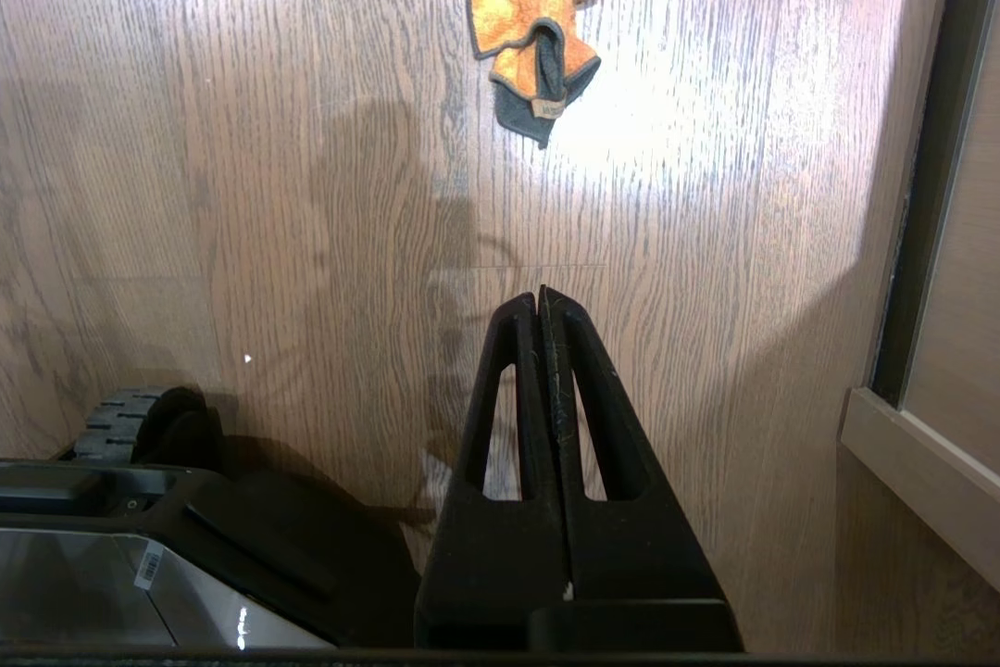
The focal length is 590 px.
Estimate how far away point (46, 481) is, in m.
0.382
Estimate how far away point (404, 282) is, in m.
0.545
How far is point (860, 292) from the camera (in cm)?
53.8
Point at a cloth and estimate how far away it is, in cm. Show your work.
Position in the image: (522, 29)
Edge pixels: (491, 79), (589, 46)
Size in pixels = √((589 - 491)² + (79 - 46)²) = 103 px
Physical size ≈ 8.3 cm
Distance from the camera = focal length · physical size / size in pixels = 590 · 8.3 / 103 = 47.5 cm
